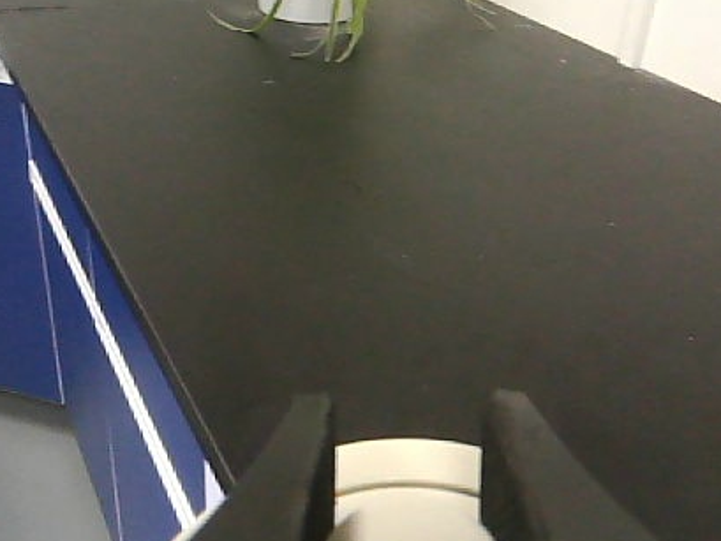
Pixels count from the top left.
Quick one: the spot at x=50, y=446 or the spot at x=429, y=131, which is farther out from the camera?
The spot at x=50, y=446
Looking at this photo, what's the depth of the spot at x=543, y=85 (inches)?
42.0 inches
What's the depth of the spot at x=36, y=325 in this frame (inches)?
54.5 inches
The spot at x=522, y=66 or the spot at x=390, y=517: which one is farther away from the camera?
The spot at x=522, y=66
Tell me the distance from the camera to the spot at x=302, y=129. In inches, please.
35.5 inches
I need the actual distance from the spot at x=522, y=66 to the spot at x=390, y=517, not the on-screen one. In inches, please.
43.1 inches
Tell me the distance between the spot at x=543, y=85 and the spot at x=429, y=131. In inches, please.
9.0 inches
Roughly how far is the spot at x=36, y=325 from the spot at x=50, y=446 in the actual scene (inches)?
11.0 inches
